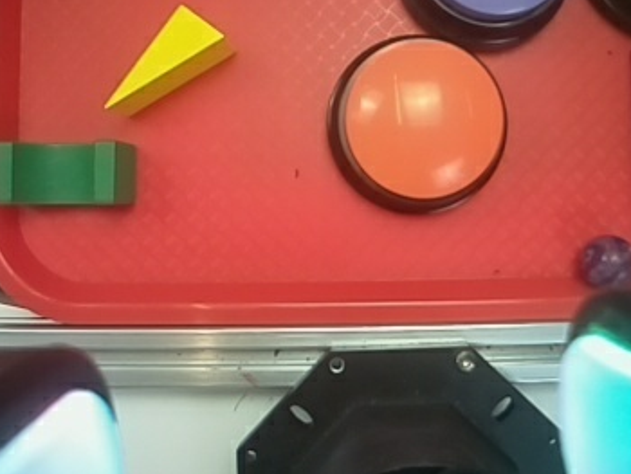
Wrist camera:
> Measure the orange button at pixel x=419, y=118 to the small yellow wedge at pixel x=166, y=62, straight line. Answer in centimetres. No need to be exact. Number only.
12
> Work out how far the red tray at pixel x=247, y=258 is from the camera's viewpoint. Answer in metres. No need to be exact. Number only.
0.29
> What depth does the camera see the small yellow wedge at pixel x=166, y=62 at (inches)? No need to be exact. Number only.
11
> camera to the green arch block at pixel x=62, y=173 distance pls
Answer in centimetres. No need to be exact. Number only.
28
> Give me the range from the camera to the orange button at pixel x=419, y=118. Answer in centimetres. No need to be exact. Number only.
26
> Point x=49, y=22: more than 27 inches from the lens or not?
no
